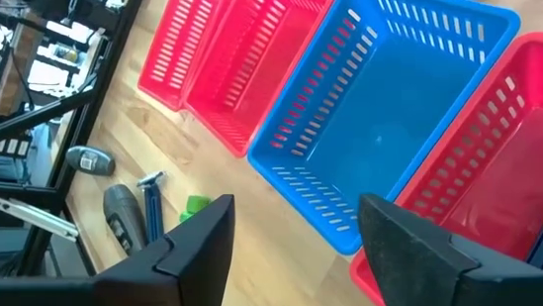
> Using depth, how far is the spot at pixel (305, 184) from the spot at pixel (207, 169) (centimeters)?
16.0 centimetres
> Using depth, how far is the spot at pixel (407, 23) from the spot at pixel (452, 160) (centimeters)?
10.8 centimetres
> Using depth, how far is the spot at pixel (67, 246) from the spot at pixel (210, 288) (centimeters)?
63.6 centimetres
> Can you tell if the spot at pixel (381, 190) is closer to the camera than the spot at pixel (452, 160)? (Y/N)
N
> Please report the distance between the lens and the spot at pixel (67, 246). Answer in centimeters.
58.3 centimetres
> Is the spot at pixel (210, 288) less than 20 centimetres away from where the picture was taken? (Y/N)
Y
